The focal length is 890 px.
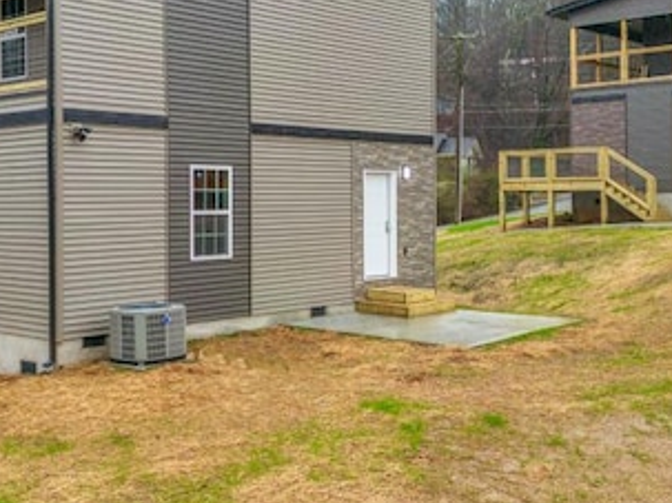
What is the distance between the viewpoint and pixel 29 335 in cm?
1110

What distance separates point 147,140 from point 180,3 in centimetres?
198

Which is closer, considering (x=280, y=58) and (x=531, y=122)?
(x=280, y=58)

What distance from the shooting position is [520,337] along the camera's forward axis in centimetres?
1201

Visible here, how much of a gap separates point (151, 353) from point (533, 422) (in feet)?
16.4

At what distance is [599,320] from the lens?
44.1 feet

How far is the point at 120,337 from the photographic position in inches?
427

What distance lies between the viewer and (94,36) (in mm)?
10944

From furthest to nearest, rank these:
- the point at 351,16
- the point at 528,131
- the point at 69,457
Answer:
the point at 528,131
the point at 351,16
the point at 69,457

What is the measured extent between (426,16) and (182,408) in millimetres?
9165

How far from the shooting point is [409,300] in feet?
45.3

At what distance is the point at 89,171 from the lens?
1093 centimetres

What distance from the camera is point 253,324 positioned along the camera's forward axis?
1300 centimetres

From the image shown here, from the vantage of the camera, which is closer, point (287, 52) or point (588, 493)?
point (588, 493)

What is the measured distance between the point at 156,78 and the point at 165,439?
18.7 ft

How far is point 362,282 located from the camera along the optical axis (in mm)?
14692

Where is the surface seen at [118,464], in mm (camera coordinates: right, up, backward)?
(-1694, -1641, -6980)

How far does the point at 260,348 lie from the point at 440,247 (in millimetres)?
11847

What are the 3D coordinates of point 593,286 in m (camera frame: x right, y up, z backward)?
(4.57, -0.60, -16.39)

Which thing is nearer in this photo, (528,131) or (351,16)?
(351,16)

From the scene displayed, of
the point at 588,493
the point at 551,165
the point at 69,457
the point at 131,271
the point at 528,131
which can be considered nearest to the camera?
the point at 588,493

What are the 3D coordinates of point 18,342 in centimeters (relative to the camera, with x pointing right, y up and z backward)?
(-406, -115, -1129)

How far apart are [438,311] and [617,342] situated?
3.38 m
